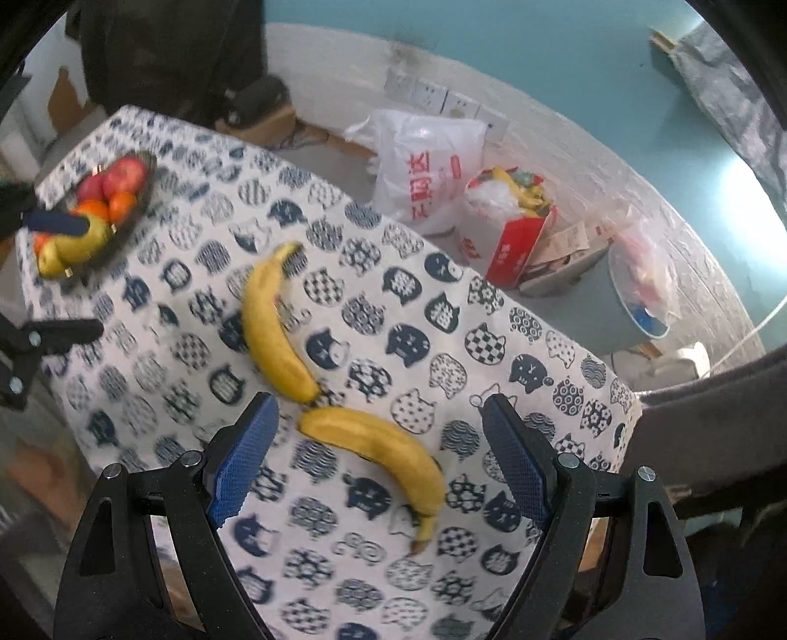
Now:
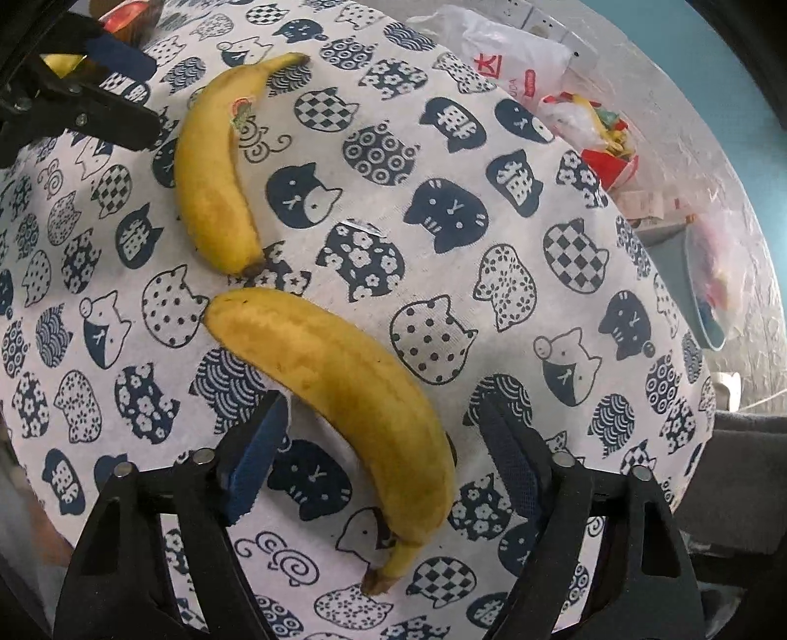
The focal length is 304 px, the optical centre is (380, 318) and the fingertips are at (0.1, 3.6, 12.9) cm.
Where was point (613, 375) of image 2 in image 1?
[527, 403]
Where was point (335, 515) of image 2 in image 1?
[385, 513]
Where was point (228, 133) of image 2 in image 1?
[278, 322]
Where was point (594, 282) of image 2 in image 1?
[499, 357]
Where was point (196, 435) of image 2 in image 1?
[301, 489]
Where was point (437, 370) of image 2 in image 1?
[419, 427]
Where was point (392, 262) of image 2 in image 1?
[384, 378]
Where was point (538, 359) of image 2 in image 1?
[474, 407]
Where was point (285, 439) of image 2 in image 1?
[351, 479]
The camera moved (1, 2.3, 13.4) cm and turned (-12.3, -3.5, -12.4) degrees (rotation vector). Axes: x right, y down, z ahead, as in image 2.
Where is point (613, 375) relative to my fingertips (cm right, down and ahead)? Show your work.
In image 1: (527, 403)
Lens distortion: too large to triangulate
Depth by eye ≈ 13.5 cm
Right of the camera ≈ 13.4 cm
Down from the camera ≈ 3.3 cm
Offset = (right, down, depth) - fingertips = (13.4, 3.3, 13.5) - (0.1, 3.6, 12.9) = (13.3, -0.3, 0.6) cm
Would the fingertips close on that exact spot? no
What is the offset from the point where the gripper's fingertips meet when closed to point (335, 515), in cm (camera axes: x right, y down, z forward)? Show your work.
In image 1: (385, 513)
Lens distortion: too large to triangulate
Depth by eye ≈ 12.0 cm
Right of the camera ≈ -2.1 cm
Down from the camera ≈ 9.2 cm
Offset = (right, down, depth) - fingertips = (-2.1, 9.2, 12.0) - (0.1, 3.6, 12.9) = (-2.2, 5.6, -0.9) cm
Would the fingertips close on that exact spot? no
